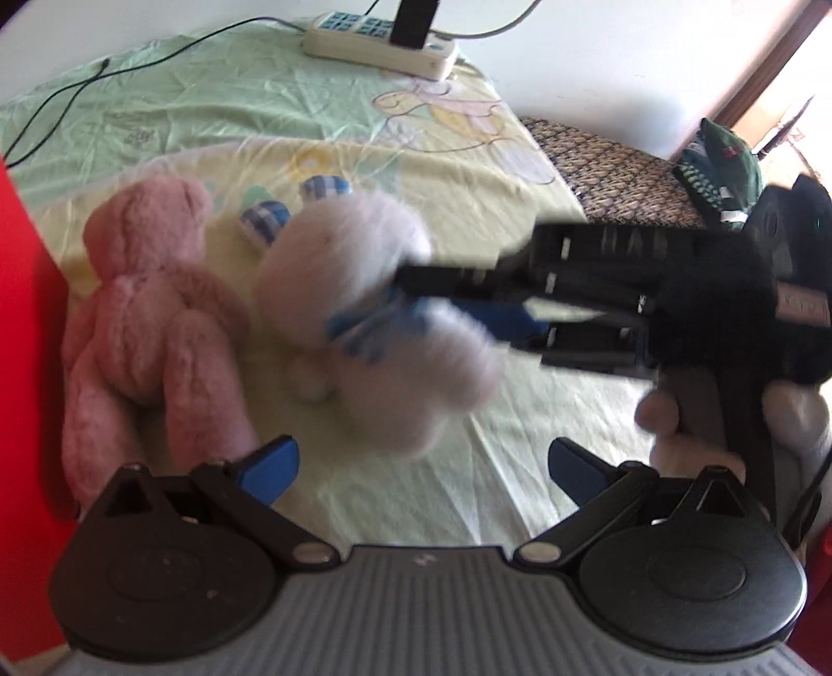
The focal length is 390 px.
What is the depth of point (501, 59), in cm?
52.9
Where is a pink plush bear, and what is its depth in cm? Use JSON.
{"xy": [157, 334], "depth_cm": 12.6}
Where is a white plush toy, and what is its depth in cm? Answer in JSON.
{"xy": [403, 364], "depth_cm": 15.4}
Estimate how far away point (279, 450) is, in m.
0.112
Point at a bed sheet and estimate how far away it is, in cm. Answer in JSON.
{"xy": [446, 146], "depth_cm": 29.5}
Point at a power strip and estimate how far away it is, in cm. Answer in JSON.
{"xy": [356, 38], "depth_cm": 30.4}
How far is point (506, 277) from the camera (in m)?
0.130
